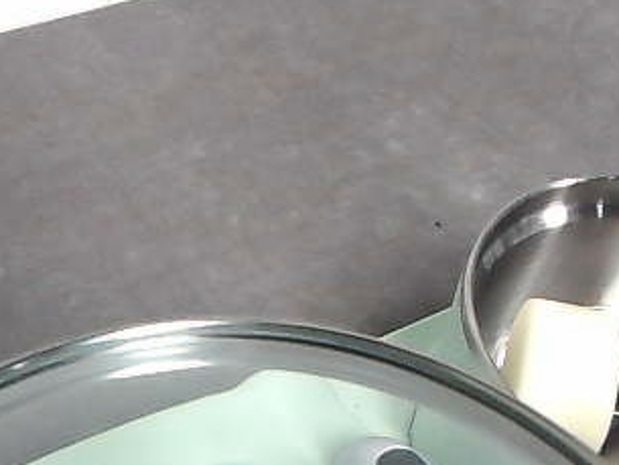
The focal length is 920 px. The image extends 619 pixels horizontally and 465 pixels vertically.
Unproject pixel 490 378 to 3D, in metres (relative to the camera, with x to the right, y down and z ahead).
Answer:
(0.060, 0.049, 0.312)

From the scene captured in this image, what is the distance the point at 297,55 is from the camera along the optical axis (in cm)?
66.3

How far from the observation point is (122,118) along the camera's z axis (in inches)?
23.41

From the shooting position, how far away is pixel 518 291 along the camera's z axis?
14.87 inches

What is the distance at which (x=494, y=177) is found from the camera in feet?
1.95

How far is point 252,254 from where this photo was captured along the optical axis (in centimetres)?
52.3

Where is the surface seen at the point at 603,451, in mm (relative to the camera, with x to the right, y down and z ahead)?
(121, 91, 386)

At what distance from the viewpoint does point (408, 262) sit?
53.5 cm

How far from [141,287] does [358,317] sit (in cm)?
12.0

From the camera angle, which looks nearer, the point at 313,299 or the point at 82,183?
the point at 313,299

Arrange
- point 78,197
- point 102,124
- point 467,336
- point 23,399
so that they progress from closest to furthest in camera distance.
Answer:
1. point 23,399
2. point 467,336
3. point 78,197
4. point 102,124

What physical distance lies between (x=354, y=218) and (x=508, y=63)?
0.20m

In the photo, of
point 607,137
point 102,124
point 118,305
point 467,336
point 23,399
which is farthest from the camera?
point 607,137

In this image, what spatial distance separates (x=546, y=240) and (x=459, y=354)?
0.07m

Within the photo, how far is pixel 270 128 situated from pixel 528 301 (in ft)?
0.93

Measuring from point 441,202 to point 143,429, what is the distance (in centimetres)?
41.2

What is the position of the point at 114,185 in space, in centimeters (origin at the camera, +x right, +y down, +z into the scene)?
(-11.7, -2.8, 55.1)

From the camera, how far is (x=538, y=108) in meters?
0.65

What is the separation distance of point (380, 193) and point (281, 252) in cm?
8.2

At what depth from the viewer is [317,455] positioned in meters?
0.19

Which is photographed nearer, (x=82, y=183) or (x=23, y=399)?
(x=23, y=399)

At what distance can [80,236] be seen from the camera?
51.8 centimetres

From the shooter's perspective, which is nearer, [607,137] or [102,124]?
[102,124]
